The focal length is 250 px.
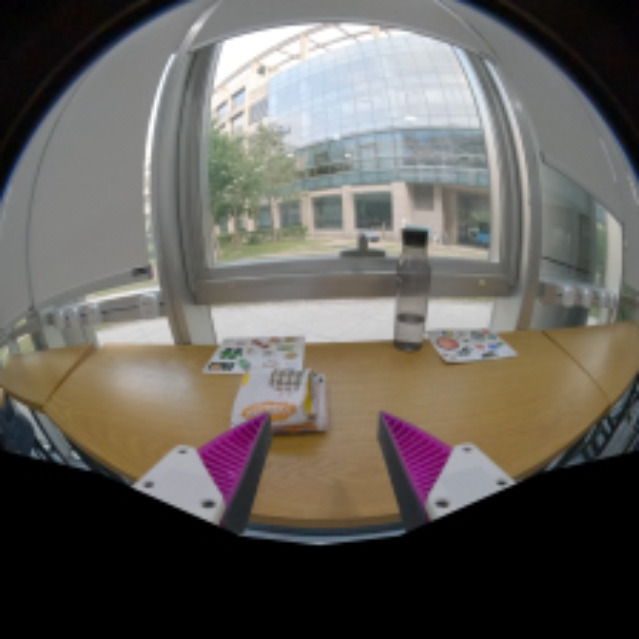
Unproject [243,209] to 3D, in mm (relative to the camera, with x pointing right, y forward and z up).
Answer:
(-194, 574, 278)

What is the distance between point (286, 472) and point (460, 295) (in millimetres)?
576

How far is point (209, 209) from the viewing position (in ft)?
1.87

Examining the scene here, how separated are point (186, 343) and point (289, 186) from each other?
1.589ft

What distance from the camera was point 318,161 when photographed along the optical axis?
521 mm

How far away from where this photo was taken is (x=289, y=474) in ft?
0.86

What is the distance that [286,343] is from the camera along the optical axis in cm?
57.5

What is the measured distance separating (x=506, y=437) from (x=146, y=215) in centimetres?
84.6

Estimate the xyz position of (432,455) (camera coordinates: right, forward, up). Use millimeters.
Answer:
(52, 94, -63)

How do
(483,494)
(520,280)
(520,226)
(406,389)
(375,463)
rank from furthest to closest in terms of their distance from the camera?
(520,280), (520,226), (406,389), (375,463), (483,494)

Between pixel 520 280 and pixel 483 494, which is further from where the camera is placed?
pixel 520 280

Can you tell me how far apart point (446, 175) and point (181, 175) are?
67.8 cm

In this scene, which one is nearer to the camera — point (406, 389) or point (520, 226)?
point (406, 389)

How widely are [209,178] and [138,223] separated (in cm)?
22.3

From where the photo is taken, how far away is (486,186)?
1.650 ft

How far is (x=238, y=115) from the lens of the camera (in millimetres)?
464

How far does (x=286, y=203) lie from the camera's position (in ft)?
1.86

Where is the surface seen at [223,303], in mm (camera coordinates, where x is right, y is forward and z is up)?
(-253, 624, 39)

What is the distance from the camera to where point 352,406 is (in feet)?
1.24

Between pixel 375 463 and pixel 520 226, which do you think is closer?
pixel 375 463

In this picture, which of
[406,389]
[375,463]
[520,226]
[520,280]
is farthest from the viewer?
[520,280]

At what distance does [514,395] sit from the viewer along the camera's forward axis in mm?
333

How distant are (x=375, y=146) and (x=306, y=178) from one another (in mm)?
191
